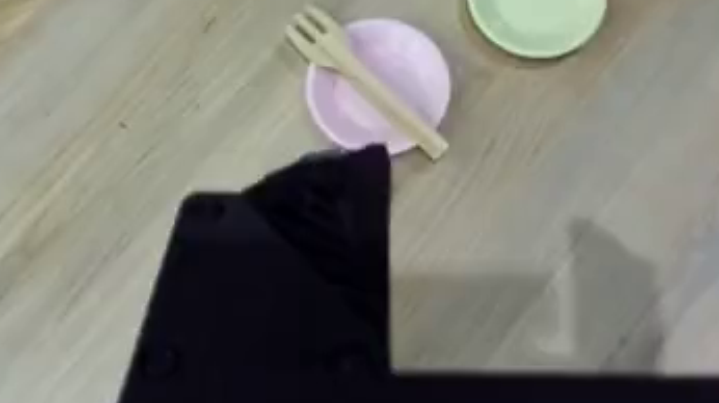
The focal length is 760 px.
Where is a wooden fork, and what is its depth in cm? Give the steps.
Position in the image: (318, 36)
Opposite edges: (296, 15), (437, 156)
Size in pixels = √((437 - 296)² + (156 - 15)²) = 199 px
Physical size ≈ 11.2 cm
Depth = focal length × physical size / size in pixels = 760 × 11.2 / 199 = 42.8 cm
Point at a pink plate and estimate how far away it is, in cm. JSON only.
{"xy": [395, 48], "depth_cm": 42.5}
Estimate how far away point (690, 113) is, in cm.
42.3
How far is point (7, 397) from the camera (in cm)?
37.6
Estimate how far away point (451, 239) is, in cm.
40.1
